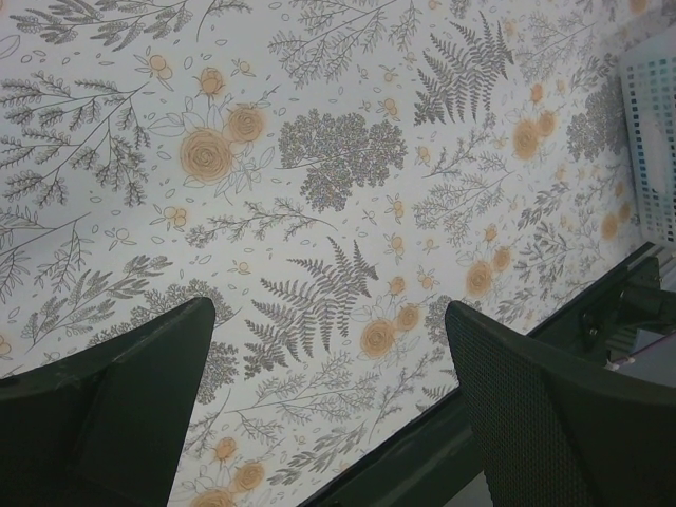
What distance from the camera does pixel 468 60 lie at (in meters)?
0.42

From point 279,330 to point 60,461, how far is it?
302mm

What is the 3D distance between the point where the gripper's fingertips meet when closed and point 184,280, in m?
0.21

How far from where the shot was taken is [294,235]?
36.2 cm

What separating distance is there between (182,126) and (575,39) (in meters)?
0.48

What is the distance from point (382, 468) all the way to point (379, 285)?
204mm

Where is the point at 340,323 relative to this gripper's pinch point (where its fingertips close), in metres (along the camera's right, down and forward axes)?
(0.012, 0.045, 0.247)

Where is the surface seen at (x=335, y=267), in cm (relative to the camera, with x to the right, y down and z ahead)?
(0.5, 1.0, 38.5)

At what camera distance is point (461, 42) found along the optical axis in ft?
1.37

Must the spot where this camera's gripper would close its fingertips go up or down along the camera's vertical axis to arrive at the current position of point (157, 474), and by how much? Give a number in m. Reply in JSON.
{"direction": "down", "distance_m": 0.038}

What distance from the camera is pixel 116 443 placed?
0.278ft

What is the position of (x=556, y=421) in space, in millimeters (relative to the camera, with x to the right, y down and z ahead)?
(42, 30, 76)

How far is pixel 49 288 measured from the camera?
0.927ft

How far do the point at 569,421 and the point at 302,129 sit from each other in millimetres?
319

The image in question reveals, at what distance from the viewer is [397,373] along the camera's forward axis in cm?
43.8

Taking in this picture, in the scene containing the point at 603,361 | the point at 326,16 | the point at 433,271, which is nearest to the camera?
the point at 326,16

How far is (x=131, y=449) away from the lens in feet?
0.30

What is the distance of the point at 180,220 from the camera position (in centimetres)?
31.6

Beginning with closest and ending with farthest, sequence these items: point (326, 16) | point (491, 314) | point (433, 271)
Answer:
point (326, 16) < point (433, 271) < point (491, 314)

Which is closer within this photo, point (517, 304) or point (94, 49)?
point (94, 49)

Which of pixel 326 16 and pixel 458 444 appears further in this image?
pixel 458 444

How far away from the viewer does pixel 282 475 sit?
39.0cm

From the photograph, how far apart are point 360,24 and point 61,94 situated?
0.24 meters

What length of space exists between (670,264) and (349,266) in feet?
2.03

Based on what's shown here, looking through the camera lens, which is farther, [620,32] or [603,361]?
[603,361]

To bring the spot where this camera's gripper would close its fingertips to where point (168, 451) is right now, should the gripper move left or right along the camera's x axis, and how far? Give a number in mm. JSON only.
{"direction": "left", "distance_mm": 42}

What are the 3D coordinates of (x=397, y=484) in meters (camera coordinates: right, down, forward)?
(0.076, 0.254, 0.460)
